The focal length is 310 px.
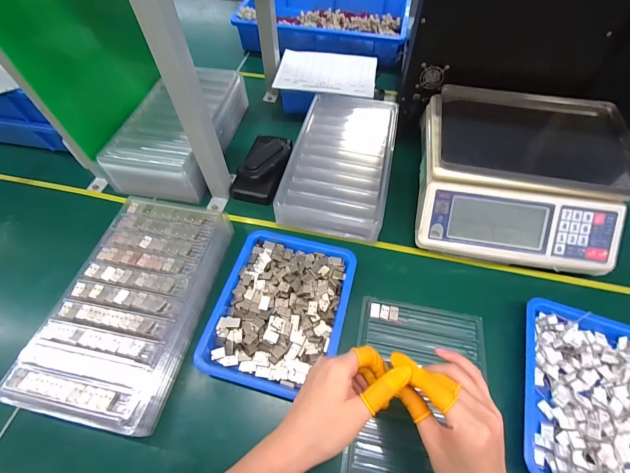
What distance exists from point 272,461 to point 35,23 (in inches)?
23.89

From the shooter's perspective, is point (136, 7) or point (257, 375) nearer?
point (136, 7)

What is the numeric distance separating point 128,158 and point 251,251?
0.284m

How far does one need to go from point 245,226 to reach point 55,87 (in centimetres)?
34.3

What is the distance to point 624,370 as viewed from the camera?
0.389 metres

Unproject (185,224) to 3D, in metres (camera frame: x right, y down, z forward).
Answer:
(-0.197, -0.018, 0.475)

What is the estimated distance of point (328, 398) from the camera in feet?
0.906

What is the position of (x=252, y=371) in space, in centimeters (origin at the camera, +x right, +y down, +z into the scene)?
(-7.9, 17.1, 39.7)

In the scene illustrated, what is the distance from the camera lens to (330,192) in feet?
1.690

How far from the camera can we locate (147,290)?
1.353 ft

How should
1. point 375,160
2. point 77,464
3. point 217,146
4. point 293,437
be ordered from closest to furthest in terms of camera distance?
1. point 293,437
2. point 77,464
3. point 217,146
4. point 375,160

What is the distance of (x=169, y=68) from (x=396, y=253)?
0.390 metres

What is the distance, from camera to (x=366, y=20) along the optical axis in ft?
2.659

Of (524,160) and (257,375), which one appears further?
(524,160)

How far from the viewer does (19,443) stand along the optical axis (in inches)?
14.63

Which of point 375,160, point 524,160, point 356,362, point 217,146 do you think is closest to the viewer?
point 356,362

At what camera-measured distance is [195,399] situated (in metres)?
0.394

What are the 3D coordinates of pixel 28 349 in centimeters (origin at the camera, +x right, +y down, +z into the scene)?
(-34.0, 13.4, 37.1)

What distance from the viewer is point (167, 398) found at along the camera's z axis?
1.279 feet

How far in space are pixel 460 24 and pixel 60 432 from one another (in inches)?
31.70

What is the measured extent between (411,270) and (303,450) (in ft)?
1.000

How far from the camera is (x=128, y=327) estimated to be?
0.384 meters

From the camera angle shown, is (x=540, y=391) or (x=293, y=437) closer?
(x=293, y=437)
